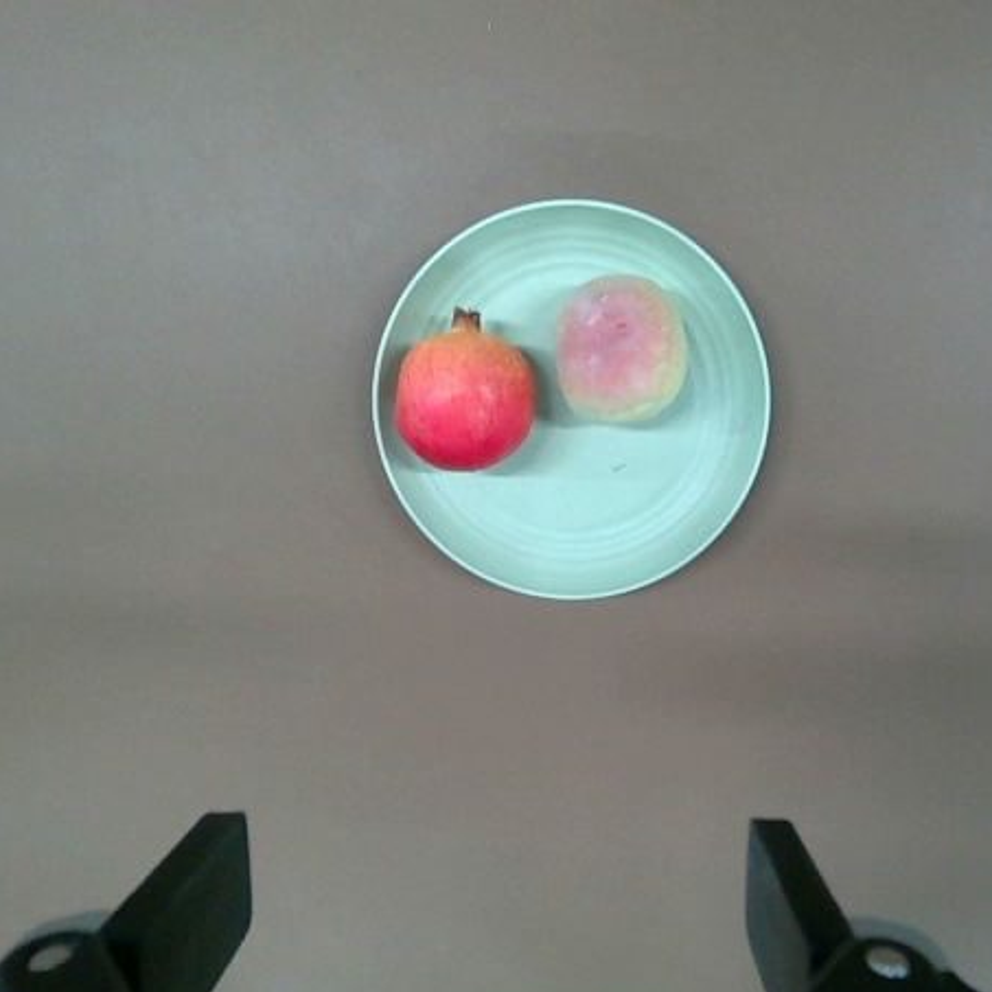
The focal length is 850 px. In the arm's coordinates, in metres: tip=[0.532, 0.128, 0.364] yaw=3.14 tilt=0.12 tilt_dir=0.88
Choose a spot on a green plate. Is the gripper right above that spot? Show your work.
Green plate: at (596, 509)
Going straight down, the gripper lands at: (583, 504)
Error right in the image ≈ 0.008 m
Error up in the image ≈ -0.003 m
Image right, in the arm's axes = (cos(yaw), sin(yaw)) = (cos(3.14), sin(3.14)) = (-1.000, 0.002)
Image up, in the arm's axes = (-sin(yaw), cos(yaw)) = (-0.002, -1.000)
Move = error right × image right + error up × image up = 0.008 × (-1.000, 0.002) + (-0.003) × (-0.002, -1.000) = (-0.008, 0.003) m
Target = tip + move = (0.532, 0.128) + (-0.008, 0.003) = (0.524, 0.131) m
Length of the move = √((-0.008)² + 0.003²) = 0.009 m
Lined up (within 0.02 m)? 0.009 < 0.02, so yes
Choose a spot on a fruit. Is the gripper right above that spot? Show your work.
Fruit: at (465, 393)
Going straight down, the gripper lands at: (583, 504)
Error right in the image ≈ -0.055 m
Error up in the image ≈ 0.071 m
Image right, in the arm's axes = (cos(yaw), sin(yaw)) = (cos(3.14), sin(3.14)) = (-1.000, 0.002)
Image up, in the arm's axes = (-sin(yaw), cos(yaw)) = (-0.002, -1.000)
Move = error right × image right + error up × image up = -0.055 × (-1.000, 0.002) + 0.071 × (-0.002, -1.000) = (0.055, -0.071) m
Target = tip + move = (0.532, 0.128) + (0.055, -0.071) = (0.587, 0.057) m
Length of the move = √(0.055² + (-0.071)²) = 0.090 m
Lined up (within 0.02 m)? 0.090 ≥ 0.02, so no
